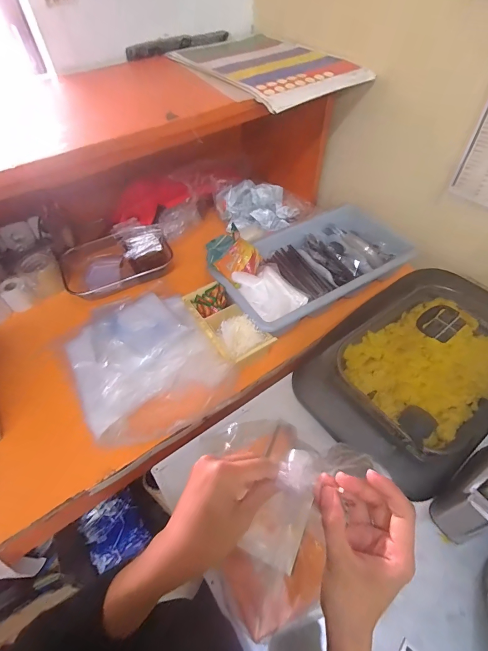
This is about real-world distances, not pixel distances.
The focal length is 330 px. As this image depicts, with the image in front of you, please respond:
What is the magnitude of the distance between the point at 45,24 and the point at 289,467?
111.3 cm

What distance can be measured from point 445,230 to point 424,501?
667 millimetres

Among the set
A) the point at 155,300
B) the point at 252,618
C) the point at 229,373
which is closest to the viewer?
the point at 252,618

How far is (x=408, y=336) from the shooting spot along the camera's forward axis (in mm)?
694

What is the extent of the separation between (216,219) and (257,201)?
0.14 metres

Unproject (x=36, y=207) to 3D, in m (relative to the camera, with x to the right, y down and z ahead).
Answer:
(-0.596, -0.339, 0.936)

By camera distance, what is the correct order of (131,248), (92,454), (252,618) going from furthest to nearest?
(131,248)
(92,454)
(252,618)

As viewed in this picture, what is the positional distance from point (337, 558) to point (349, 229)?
0.85 meters

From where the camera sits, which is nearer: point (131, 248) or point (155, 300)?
point (155, 300)

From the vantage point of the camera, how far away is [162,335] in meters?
0.76

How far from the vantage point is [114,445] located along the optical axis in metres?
0.58

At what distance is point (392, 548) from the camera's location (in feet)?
0.91

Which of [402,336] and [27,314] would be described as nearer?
[402,336]

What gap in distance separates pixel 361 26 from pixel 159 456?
109.1cm

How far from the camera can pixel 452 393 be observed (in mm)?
618

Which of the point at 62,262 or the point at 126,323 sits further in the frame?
the point at 62,262

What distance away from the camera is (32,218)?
0.95m

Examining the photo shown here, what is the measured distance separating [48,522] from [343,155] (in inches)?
44.01

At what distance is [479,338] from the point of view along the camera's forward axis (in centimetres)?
68.8

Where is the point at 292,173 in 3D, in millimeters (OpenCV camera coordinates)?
(167, -521, 1124)

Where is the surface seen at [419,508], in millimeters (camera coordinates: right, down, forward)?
(290, 302, 540)

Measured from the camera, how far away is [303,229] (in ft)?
3.12

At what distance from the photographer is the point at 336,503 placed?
0.29m
